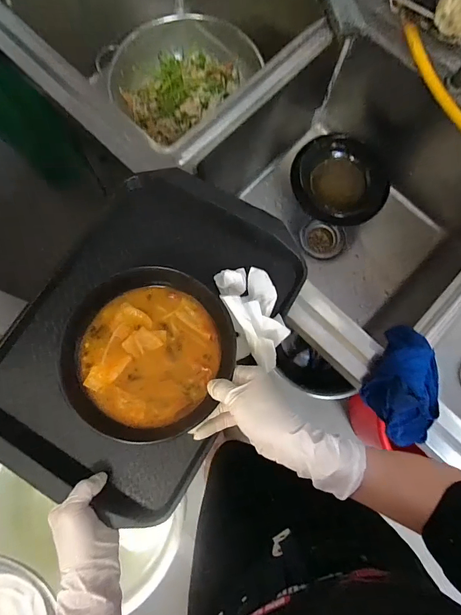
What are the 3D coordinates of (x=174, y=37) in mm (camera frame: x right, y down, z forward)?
(-142, -687, 917)

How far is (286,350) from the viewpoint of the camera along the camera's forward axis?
1035mm

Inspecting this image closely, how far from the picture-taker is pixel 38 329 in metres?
0.467

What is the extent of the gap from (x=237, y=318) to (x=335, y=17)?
2.007 ft

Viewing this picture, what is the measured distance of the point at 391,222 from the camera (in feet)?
3.112

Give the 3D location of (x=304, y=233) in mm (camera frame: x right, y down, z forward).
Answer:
(185, -185, 902)

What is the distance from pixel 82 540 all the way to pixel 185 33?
1085 mm

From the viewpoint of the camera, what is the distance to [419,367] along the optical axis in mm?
532

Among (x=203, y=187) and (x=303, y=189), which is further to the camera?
(x=303, y=189)

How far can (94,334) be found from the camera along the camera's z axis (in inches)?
16.41

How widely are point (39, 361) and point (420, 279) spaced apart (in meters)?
0.764

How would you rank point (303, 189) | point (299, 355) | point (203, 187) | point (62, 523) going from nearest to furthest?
point (62, 523), point (203, 187), point (303, 189), point (299, 355)

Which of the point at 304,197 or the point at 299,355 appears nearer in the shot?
the point at 304,197

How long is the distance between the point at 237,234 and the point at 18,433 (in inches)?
14.56

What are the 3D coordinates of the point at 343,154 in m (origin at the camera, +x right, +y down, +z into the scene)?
(0.258, -0.348, 0.821)

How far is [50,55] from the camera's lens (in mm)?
633

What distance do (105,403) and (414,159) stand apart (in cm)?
92.3

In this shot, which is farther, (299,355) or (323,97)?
(299,355)

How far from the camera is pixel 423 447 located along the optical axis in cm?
55.0

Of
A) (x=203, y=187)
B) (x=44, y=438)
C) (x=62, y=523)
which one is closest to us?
(x=62, y=523)

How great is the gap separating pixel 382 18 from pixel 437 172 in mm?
360

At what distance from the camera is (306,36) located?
682 mm

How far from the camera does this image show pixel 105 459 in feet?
1.431
